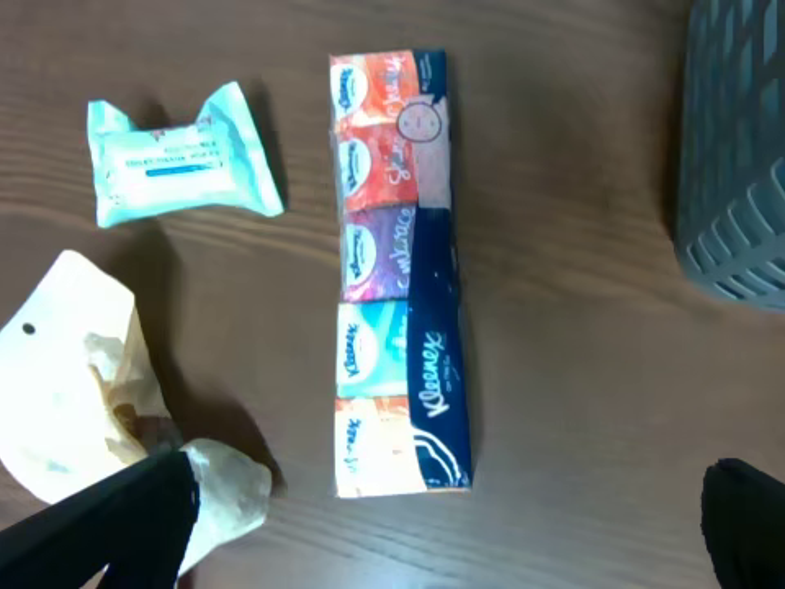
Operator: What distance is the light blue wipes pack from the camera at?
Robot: 33.2 centimeters or so.
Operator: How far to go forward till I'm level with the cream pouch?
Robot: 20.6 centimeters forward.
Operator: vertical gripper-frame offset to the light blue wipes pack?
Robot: Offset is 0.4 centimeters up.
